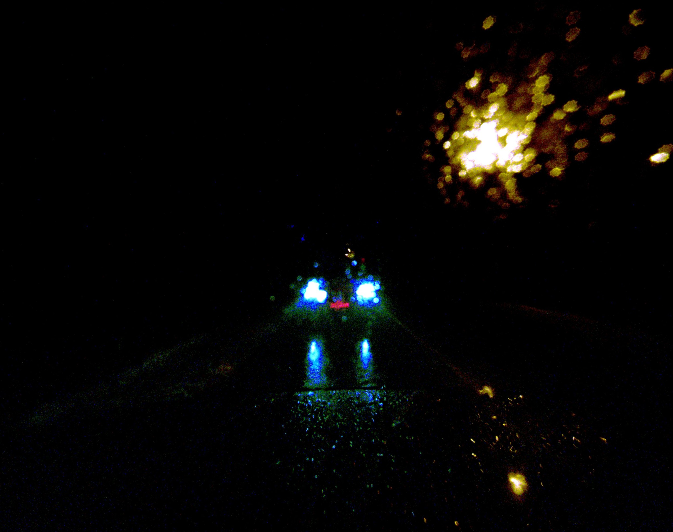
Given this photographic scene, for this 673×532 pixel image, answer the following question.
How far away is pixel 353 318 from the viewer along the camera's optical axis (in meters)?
7.31

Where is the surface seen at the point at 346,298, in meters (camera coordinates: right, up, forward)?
(0.24, -0.78, 6.27)

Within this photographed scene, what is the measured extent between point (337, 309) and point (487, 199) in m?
10.3

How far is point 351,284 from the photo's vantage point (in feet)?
23.3

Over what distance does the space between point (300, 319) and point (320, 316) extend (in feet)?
4.70

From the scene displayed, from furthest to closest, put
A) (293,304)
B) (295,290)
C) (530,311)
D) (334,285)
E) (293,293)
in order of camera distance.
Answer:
(295,290), (293,293), (293,304), (530,311), (334,285)

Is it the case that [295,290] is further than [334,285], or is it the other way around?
[295,290]

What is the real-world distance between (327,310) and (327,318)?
256 millimetres

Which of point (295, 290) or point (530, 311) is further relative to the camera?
point (295, 290)

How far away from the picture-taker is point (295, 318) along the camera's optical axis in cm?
769

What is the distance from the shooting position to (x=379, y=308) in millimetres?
8966

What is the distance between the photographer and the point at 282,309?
9.31m

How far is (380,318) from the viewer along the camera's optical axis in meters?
7.23

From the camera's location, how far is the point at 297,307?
9.81 metres

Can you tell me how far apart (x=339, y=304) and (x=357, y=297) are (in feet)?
1.78

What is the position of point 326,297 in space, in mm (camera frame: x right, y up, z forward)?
(-304, -771, 6295)

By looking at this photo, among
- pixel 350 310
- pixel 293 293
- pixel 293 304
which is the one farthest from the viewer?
pixel 293 293

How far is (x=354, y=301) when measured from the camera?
6356 mm

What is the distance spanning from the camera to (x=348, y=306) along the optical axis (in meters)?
6.24

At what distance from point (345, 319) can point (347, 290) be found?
79 centimetres

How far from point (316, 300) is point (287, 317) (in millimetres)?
1712

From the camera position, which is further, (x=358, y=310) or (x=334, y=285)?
(x=334, y=285)

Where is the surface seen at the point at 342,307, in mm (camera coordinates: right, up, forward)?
(118, -1029, 6193)
